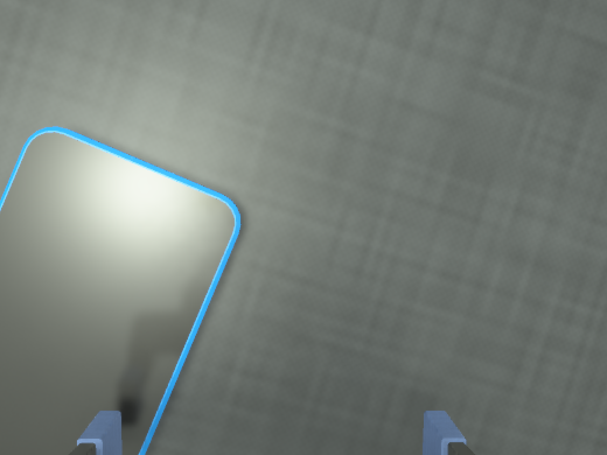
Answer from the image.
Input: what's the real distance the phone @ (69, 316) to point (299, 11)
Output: Looks like 13.1 cm.
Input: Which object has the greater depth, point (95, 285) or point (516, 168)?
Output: The farther one is point (516, 168).
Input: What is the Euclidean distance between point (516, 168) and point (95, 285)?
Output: Around 15.8 cm, point to point.
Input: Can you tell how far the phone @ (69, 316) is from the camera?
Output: 13.1 cm.
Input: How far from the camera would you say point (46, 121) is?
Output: Approximately 13.2 cm.
